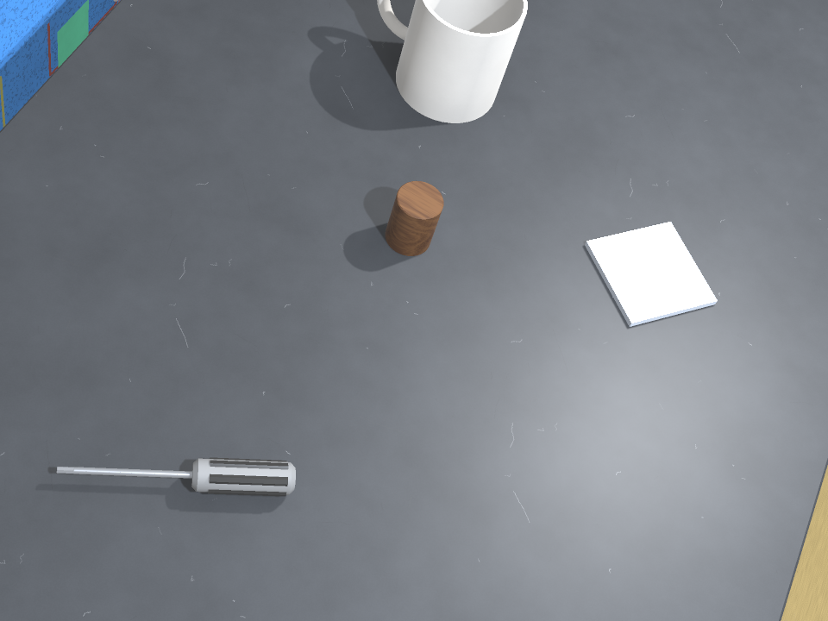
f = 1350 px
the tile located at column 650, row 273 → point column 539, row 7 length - 28 cm.
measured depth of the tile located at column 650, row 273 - 99 cm.
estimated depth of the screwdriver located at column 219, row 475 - 82 cm.
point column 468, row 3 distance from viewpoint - 104 cm.
